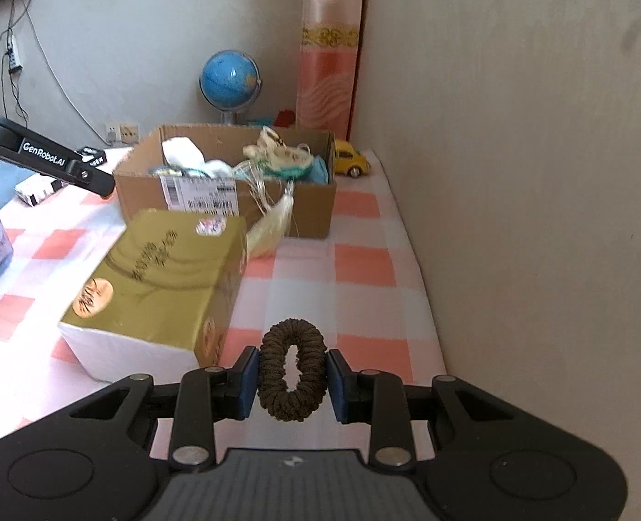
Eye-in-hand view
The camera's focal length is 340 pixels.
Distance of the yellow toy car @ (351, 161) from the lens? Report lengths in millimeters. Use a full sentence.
The z-distance from the camera to the yellow toy car @ (351, 161) is 464 mm.
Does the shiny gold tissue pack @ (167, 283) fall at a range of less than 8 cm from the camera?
no
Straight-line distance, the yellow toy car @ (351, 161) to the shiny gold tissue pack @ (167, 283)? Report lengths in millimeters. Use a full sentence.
The estimated distance from the shiny gold tissue pack @ (167, 283) to the yellow toy car @ (351, 161) is 338 mm.
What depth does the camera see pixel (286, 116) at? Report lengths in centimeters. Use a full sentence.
Measured from the camera, pixel (286, 116) is 118.6 cm away.
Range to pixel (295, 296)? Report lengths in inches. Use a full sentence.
Relative to the camera, pixel (295, 296) sits at a depth of 11.1 in.
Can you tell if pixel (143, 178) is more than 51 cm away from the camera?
no
